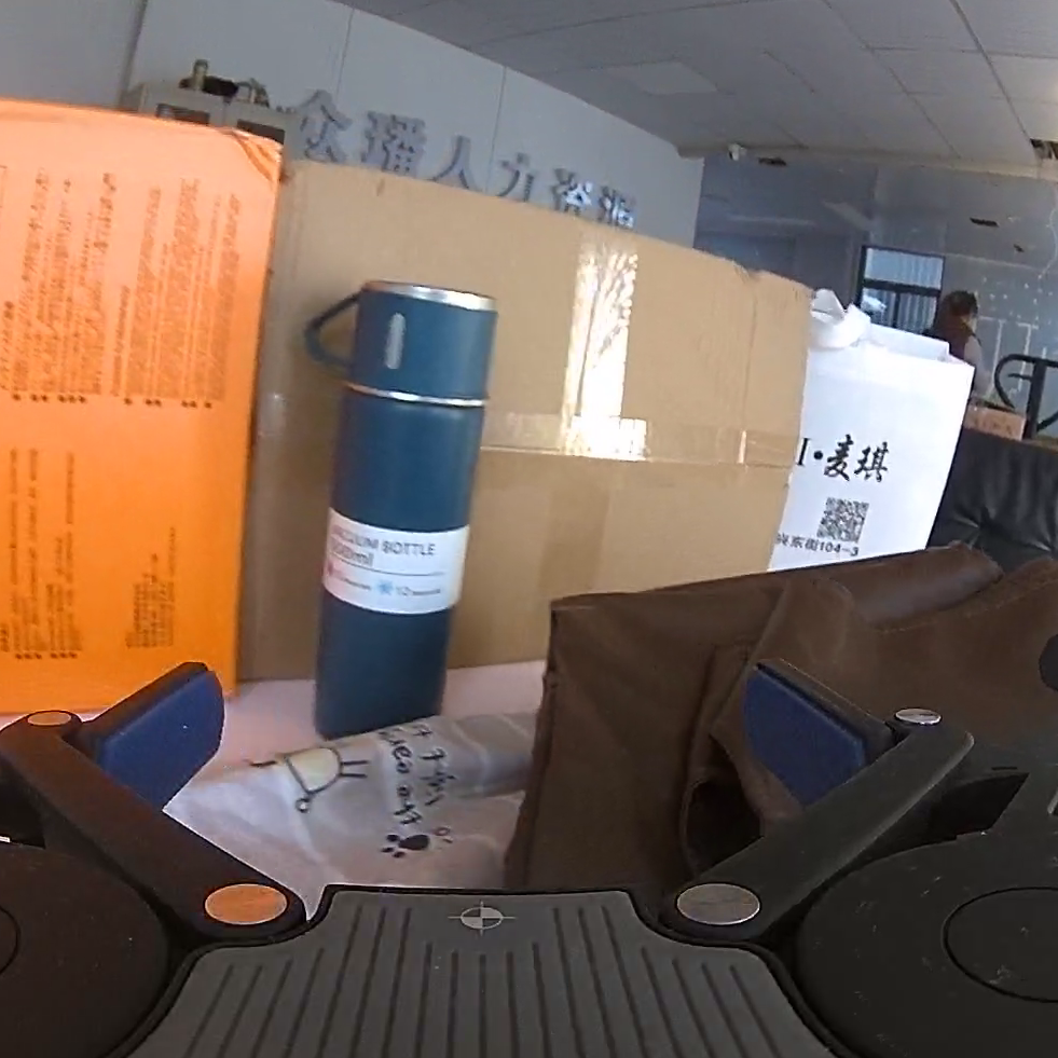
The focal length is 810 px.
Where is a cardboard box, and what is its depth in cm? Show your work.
Position in the image: (641, 434)
Edge pixels: (504, 660), (546, 210)
Span in pixels = sqrt((546 - 504)**2 + (660 - 210)**2) = 452 px
Real span ~ 27.4 cm
Depth = focal length * real span / span in pixels = 810 * 27.4 / 452 = 49.1 cm
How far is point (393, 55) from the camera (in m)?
4.05
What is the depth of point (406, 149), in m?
4.25
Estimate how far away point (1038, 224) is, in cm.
452.2
